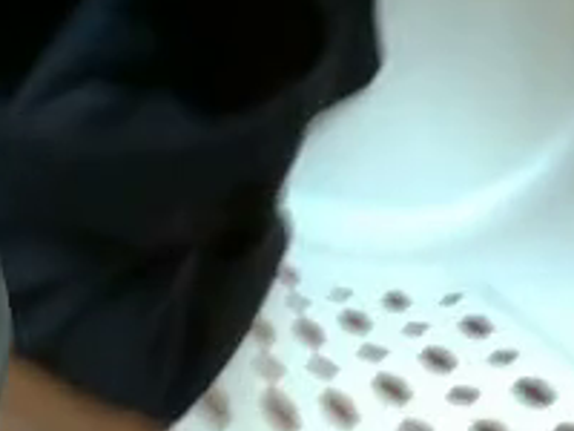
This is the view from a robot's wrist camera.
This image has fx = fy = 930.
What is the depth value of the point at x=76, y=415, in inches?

21.5 in

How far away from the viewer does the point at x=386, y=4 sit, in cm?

50.4 cm

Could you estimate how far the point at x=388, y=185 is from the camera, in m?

0.515 m

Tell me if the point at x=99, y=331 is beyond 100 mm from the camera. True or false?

true

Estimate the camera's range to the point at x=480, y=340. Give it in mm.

410 mm

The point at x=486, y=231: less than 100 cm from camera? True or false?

true

